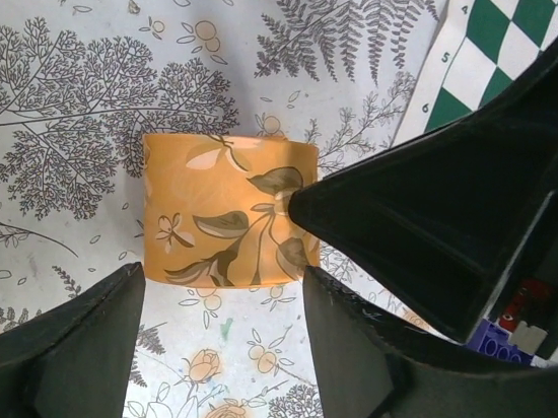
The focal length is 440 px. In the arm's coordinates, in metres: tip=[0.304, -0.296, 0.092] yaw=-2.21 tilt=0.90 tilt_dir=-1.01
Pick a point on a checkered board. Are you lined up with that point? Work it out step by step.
Checkered board: pixel (512, 8)
Going straight down, the gripper lands at: (191, 263)
Offset right in the image ≈ 0.256 m
Offset up in the image ≈ 0.159 m
Image right, in the arm's axes = (cos(yaw), sin(yaw)) = (cos(-2.21), sin(-2.21)) = (-0.597, -0.803)
Image up, in the arm's axes = (-sin(yaw), cos(yaw)) = (0.803, -0.597)
Move = offset right × image right + offset up × image up = 0.256 × (-0.597, -0.803) + 0.159 × (0.803, -0.597) = (-0.025, -0.300) m
Goal = tip + move = (0.304, -0.296) + (-0.025, -0.300) = (0.279, -0.596) m
Length of the move = √((-0.025)² + (-0.300)²) = 0.301 m
Lined up (within 0.02 m)? 0.301 ≥ 0.02, so no
